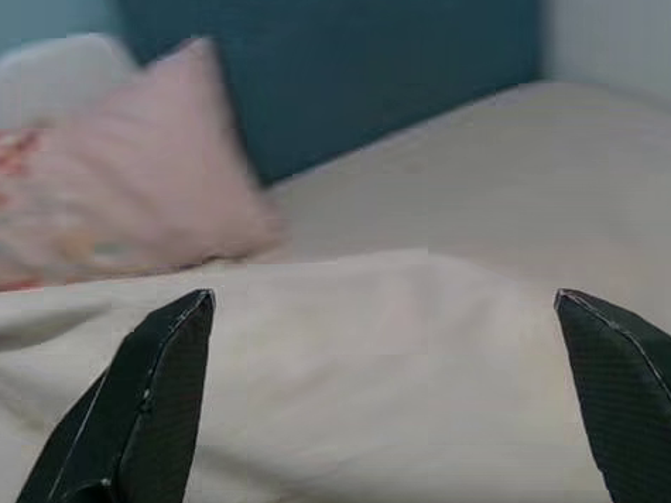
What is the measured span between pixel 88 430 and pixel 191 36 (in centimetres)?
105.2

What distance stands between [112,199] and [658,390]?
92.4 centimetres

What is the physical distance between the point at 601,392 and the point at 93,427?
79 mm

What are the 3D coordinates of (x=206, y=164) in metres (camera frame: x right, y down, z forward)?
(-0.208, -0.142, 0.941)

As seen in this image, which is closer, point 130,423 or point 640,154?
point 130,423

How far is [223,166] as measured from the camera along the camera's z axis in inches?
37.54

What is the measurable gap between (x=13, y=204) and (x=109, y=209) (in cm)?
15.1

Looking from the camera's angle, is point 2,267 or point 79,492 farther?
point 2,267

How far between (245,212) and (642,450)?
89.7 centimetres

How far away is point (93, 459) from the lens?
0.072 m

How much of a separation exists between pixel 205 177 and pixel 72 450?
0.893m

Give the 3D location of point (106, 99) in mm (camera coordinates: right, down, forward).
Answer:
(-380, -253, 962)

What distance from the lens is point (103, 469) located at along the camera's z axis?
0.071 metres

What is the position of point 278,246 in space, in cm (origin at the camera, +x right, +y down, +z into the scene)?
(-9.4, -0.9, 97.3)

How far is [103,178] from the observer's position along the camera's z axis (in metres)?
0.911

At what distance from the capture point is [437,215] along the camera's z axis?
915 millimetres

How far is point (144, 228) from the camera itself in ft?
3.011

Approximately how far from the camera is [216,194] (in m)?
0.941

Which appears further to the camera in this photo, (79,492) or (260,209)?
(260,209)

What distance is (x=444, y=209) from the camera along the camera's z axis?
921mm

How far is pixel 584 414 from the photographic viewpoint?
106mm
